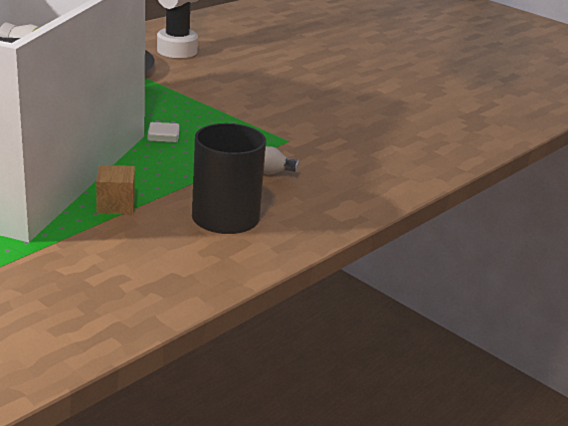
What's the camera's distance to the mug @ column 228, row 177?
Answer:
Estimated at 99.2 centimetres.
The block @ column 115, row 189 or the spot at pixel column 543, row 403, which one's closer?
Answer:
The block @ column 115, row 189, by the look of it.
If I drew a straight line from the block @ column 115, row 189 to the spot at pixel column 543, row 403, how long would it be?
Answer:
Somewhere around 143.5 centimetres.
From the camera's point of view, which is nearer: the spot at pixel column 483, row 419 or the plug @ column 163, row 131?
Answer:
The plug @ column 163, row 131 is in front.
What distance is there between the bulb @ column 278, row 161 and the mug @ column 228, row 177?
Answer:
It's about 16.3 centimetres.
Estimate, in the real 3D scene, the distance from the plug @ column 163, row 131 to the spot at pixel column 95, row 132.
Answer:
It comes to 14.9 centimetres.
